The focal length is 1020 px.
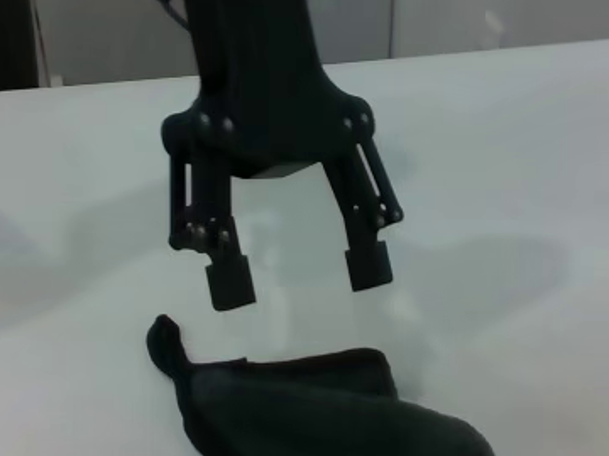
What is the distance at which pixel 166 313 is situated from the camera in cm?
49.1

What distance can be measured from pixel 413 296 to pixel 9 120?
0.997ft

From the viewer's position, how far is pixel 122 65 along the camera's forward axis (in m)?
1.774

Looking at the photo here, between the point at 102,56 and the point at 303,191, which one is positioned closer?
the point at 303,191

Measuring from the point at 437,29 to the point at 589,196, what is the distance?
1196 millimetres

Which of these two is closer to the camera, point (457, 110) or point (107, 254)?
point (107, 254)

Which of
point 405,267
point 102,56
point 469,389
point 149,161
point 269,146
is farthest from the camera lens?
point 102,56

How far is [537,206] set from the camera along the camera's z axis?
575 millimetres

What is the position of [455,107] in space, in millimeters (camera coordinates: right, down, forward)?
(99, -79, 675)

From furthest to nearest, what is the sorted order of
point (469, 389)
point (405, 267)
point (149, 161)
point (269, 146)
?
1. point (149, 161)
2. point (405, 267)
3. point (469, 389)
4. point (269, 146)

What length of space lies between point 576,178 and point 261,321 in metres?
0.223

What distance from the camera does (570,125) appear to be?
25.78 inches

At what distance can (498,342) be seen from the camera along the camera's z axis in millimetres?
475

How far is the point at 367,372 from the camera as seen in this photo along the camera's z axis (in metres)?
0.426

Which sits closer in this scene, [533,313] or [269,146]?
[269,146]

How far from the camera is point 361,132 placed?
398mm

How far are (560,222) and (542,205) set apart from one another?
0.058ft

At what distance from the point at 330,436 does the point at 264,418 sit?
1.16 inches

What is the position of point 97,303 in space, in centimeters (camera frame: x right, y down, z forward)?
(-10.1, 3.7, 49.7)

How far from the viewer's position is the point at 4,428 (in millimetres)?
424

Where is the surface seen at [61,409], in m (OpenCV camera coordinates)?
(-0.104, 0.078, 0.434)

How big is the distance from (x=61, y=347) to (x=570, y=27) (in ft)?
3.432

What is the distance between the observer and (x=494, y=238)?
0.547m
